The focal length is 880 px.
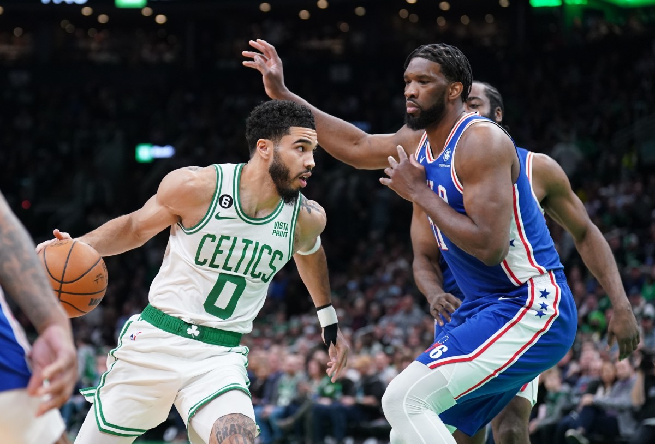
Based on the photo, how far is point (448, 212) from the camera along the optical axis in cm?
442

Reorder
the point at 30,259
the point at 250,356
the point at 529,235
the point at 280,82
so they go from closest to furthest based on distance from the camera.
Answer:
the point at 30,259 → the point at 529,235 → the point at 280,82 → the point at 250,356

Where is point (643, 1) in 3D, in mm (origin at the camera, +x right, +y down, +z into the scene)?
(10133, -7068, 28219)

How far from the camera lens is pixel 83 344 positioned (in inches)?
725

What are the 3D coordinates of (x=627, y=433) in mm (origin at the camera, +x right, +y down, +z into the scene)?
(3403, 2400, 9977)

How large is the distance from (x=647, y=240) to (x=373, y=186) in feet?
27.8

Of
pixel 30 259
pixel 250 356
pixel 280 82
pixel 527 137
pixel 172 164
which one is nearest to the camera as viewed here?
pixel 30 259

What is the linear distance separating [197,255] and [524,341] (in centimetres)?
188

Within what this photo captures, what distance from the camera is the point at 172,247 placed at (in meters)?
5.20

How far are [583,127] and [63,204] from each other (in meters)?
15.1

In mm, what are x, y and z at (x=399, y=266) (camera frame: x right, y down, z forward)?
(1522, 936, 18500)

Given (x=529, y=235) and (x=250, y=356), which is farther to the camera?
(x=250, y=356)

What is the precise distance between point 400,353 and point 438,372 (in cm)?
840

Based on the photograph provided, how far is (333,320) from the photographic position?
18.8ft

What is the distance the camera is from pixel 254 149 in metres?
5.31

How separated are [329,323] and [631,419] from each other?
568 cm

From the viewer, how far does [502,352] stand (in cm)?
449

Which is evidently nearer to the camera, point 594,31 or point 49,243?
point 49,243

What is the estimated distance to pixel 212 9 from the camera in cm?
2895

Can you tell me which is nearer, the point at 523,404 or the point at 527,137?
the point at 523,404

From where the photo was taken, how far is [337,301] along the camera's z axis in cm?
1833

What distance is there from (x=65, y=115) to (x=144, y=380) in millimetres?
23966

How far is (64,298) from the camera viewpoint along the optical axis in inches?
190
